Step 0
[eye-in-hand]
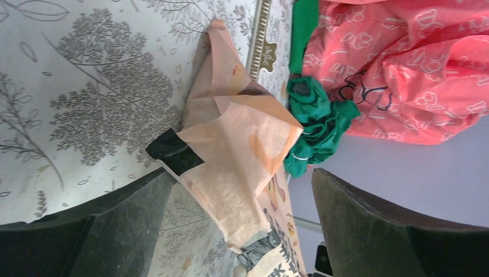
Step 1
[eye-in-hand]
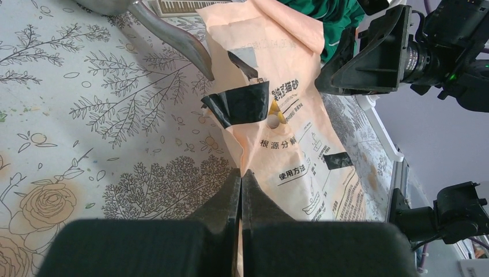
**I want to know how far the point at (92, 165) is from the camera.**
Depth: 0.176 m.

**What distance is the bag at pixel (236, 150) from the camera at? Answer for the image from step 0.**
I'd estimate 0.165 m.

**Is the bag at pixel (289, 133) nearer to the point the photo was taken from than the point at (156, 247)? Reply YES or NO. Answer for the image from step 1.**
NO

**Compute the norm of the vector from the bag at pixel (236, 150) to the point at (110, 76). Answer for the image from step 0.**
Roughly 0.091 m.

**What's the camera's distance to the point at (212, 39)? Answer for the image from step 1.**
Roughly 0.189 m.

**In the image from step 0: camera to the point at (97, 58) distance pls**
Around 0.140 m.

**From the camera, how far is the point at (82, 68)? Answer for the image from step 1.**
Roughly 0.196 m.

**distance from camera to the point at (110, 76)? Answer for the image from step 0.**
Somewhere near 0.151 m.

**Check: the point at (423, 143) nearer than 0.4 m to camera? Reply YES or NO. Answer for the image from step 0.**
NO

